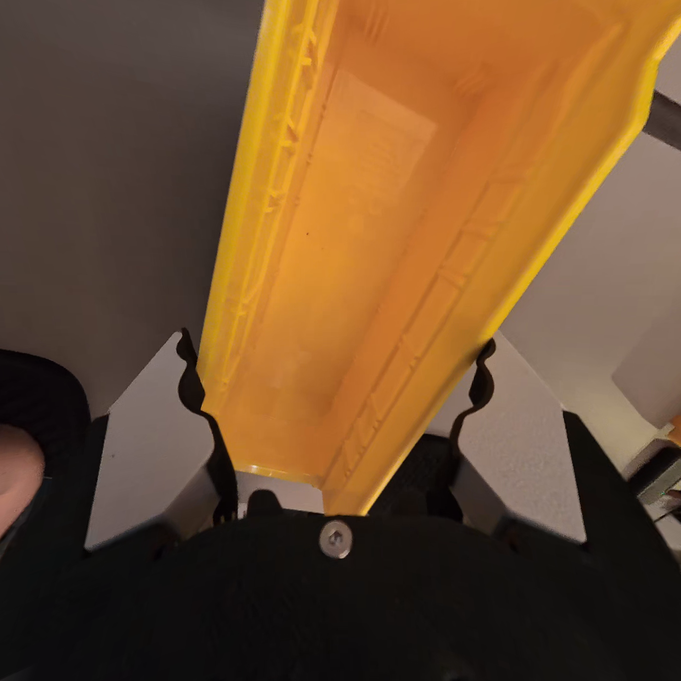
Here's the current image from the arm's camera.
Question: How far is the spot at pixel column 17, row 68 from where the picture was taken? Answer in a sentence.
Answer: In this image, the depth of the spot at pixel column 17, row 68 is roughly 197 mm.

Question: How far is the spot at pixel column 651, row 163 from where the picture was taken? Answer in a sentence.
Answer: In this image, the depth of the spot at pixel column 651, row 163 is roughly 251 mm.

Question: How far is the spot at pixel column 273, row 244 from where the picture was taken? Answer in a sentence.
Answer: In this image, the depth of the spot at pixel column 273, row 244 is roughly 159 mm.

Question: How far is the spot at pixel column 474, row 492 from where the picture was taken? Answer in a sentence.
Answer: In this image, the depth of the spot at pixel column 474, row 492 is roughly 64 mm.

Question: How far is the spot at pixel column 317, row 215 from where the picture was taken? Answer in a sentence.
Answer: In this image, the depth of the spot at pixel column 317, row 215 is roughly 190 mm.

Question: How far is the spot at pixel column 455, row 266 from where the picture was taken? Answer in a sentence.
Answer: In this image, the depth of the spot at pixel column 455, row 266 is roughly 145 mm.

